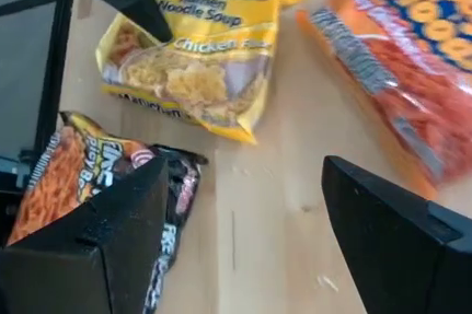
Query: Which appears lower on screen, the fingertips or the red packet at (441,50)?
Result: The fingertips.
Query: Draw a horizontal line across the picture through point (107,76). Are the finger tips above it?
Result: No.
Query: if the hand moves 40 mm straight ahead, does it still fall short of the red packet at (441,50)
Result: Yes.
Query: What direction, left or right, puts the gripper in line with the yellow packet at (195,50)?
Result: Left.
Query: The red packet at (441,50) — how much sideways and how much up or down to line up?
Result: Right: 107 mm, up: 22 mm.
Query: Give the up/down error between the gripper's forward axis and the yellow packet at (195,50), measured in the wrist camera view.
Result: Up: 11 mm.
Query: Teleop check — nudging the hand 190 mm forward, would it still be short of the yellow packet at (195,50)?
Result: No.
